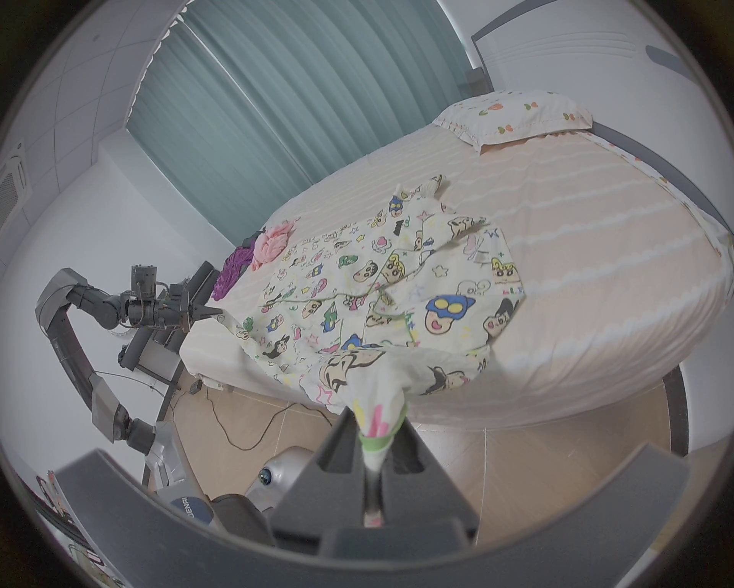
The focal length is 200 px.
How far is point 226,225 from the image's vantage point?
2.201 metres

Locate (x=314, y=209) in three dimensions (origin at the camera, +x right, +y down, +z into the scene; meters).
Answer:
(-0.251, -0.406, 0.887)

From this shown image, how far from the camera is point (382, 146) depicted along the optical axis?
1.386 m

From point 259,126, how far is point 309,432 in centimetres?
223.3

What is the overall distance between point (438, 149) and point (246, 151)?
6.037 ft

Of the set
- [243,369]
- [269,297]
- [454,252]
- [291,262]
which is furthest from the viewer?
[291,262]

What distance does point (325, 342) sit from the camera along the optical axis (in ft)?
0.979

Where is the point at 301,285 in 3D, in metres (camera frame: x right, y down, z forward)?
(-0.154, -0.020, 0.453)

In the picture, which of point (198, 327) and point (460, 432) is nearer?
point (460, 432)

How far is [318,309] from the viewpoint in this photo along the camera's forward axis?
35.3cm

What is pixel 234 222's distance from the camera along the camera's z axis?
2158 millimetres

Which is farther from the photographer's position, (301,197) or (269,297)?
(301,197)

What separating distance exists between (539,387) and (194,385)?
2281 millimetres

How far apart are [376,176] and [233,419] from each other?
148.7 centimetres

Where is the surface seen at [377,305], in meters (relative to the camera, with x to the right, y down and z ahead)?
(0.015, 0.015, 0.268)

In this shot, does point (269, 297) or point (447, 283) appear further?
point (269, 297)

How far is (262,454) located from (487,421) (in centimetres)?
96.5

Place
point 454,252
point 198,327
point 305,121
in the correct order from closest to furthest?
point 454,252 → point 198,327 → point 305,121

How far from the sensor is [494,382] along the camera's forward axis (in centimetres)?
17.9

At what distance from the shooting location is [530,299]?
0.185 metres

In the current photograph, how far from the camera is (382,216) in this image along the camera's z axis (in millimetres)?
440

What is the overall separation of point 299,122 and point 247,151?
0.608 metres

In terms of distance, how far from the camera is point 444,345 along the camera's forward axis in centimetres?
18.6
